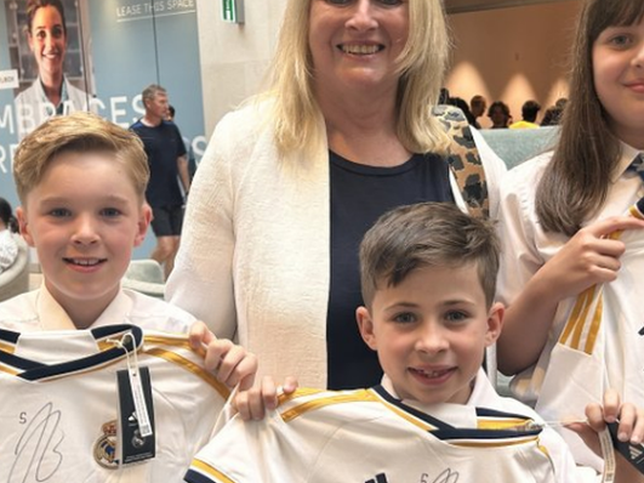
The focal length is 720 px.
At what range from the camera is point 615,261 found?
4.52 feet

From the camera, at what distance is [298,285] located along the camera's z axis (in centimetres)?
151

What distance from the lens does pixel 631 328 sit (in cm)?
141

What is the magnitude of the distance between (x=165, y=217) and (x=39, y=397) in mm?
5926

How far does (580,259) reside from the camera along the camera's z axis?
4.49ft

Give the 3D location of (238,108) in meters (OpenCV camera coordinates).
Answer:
(-0.20, -0.32, 1.71)

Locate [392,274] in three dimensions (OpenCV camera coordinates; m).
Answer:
(0.13, 0.06, 1.28)

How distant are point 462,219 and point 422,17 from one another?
478 mm

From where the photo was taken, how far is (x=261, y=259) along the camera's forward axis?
154cm

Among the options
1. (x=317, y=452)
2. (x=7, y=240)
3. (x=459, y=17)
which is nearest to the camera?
(x=317, y=452)

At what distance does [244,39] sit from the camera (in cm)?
703

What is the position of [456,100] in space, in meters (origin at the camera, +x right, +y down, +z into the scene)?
(1.60, -1.68, 8.46)

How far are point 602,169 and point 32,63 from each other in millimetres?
9210

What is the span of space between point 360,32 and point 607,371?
2.78 ft

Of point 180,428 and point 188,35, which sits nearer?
point 180,428

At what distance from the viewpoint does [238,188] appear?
1.58 m

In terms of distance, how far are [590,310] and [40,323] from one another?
1096mm

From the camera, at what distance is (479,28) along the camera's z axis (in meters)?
12.1

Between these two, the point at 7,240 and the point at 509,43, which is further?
the point at 509,43

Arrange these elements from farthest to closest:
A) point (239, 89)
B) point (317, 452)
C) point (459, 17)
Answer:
point (459, 17) → point (239, 89) → point (317, 452)

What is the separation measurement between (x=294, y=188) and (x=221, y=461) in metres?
0.61

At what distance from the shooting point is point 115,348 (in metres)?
1.36

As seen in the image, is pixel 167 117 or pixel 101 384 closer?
pixel 101 384
